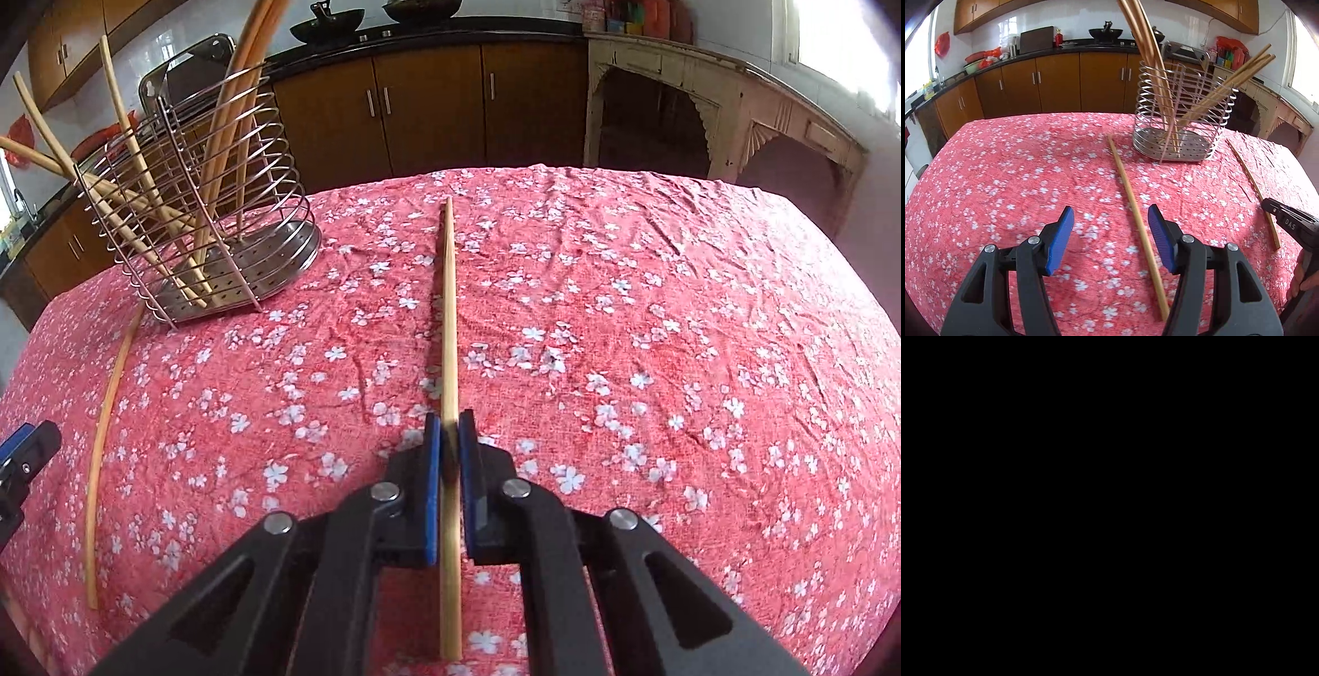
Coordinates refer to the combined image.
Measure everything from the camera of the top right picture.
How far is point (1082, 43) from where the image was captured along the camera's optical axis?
1.24 meters

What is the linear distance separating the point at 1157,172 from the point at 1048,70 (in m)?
1.28

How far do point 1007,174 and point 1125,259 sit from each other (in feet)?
0.61

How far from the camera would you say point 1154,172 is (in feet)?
0.68

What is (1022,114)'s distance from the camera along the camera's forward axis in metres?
1.30

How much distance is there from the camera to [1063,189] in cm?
17.9

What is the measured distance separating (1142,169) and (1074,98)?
1240 millimetres

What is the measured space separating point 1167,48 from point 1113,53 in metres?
1.07

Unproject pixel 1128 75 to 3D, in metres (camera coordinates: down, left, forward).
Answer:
(-0.735, -0.129, 1.106)

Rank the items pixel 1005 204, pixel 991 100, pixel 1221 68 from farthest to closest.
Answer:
pixel 991 100
pixel 1221 68
pixel 1005 204

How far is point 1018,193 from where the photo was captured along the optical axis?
0.17 metres

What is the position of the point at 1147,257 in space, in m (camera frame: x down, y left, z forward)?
(0.080, -0.032, 0.125)

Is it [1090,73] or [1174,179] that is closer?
[1174,179]

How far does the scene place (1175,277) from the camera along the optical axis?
11.1 cm

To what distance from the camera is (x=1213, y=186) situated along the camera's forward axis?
0.627 ft

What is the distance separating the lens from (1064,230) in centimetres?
9.3

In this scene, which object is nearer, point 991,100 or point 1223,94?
point 1223,94

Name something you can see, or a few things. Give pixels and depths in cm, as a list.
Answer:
- desk (1008,181): 18.1 cm
